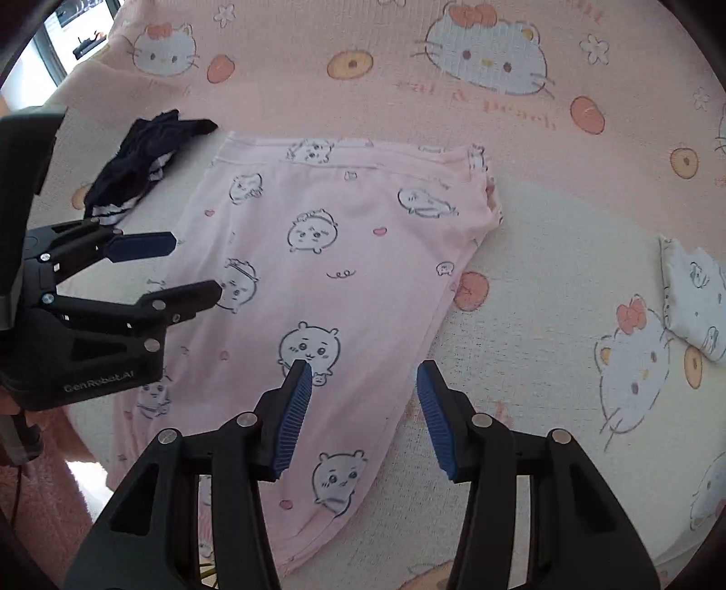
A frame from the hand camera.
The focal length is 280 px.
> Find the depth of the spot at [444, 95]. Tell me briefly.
Looks like 26.9 cm.
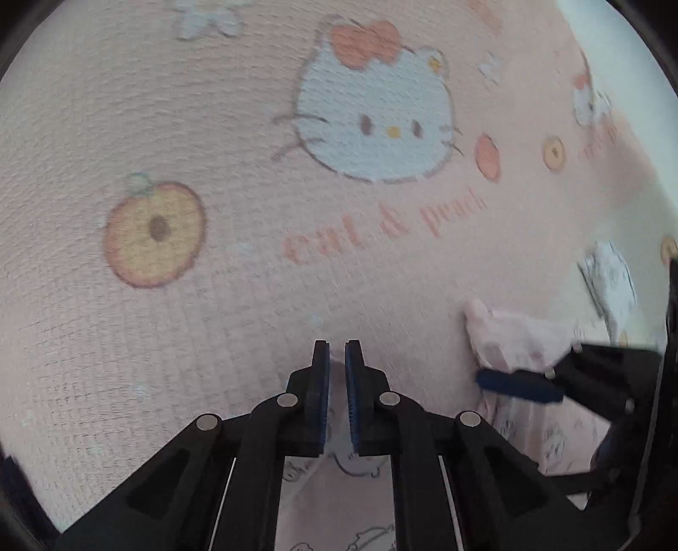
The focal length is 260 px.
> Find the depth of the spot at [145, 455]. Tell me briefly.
Looks like 8.4 cm.
